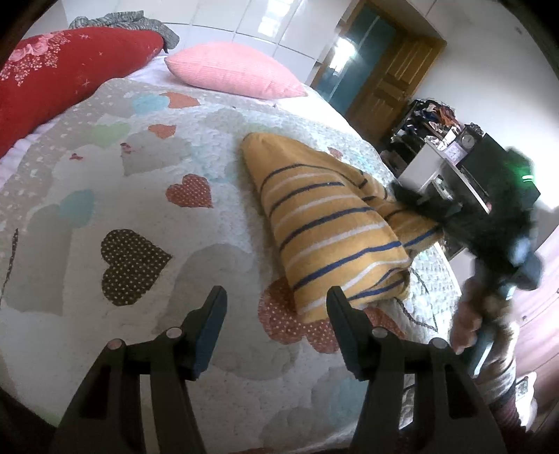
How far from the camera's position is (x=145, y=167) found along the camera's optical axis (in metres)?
0.234

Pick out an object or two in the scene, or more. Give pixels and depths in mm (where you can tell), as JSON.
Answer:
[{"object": "heart-patterned quilt", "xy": [122, 181], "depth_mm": 204}, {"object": "red pillow", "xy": [70, 70]}, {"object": "wooden door", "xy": [391, 90], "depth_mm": 2018}, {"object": "yellow garment", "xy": [325, 223], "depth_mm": 187}, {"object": "pink pillow", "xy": [233, 70], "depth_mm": 439}, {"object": "cluttered table", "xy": [438, 144], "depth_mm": 1492}]

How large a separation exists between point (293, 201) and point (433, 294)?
0.318 metres

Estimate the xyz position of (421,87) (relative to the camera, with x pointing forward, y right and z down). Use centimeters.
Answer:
(166.5, 172.3, -174.2)

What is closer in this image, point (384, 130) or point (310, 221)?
point (310, 221)

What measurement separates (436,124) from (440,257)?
1.935 metres

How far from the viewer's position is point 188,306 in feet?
0.512

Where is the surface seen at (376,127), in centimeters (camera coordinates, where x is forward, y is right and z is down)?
(231.1, 128.0, -137.7)

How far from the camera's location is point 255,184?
26.8 cm

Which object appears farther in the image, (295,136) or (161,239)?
(295,136)

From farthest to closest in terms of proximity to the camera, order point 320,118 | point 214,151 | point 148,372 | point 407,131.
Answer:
point 407,131
point 320,118
point 214,151
point 148,372

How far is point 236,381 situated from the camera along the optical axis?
0.132 metres

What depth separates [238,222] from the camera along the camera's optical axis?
0.234 m

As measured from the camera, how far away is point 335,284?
0.173 m

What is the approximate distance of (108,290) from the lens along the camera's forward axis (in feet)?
0.429

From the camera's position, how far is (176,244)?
187 millimetres

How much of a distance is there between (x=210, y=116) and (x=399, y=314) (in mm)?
482

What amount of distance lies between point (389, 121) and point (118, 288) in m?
2.864
